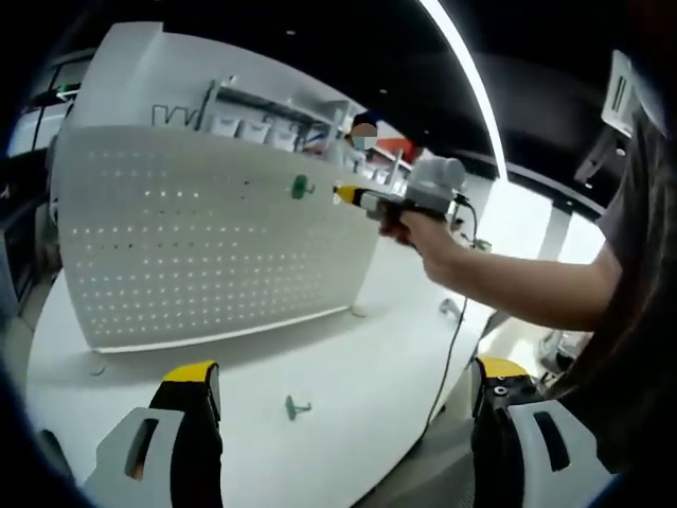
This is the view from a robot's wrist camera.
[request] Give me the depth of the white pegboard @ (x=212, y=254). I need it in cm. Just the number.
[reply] 32.6
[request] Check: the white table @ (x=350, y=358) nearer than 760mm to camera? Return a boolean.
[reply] True
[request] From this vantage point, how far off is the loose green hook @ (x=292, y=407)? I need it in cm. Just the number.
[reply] 29.0
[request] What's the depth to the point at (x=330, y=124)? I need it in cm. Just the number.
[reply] 242.5
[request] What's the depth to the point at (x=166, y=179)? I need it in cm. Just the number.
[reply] 23.0
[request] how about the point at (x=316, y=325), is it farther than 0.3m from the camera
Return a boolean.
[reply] True
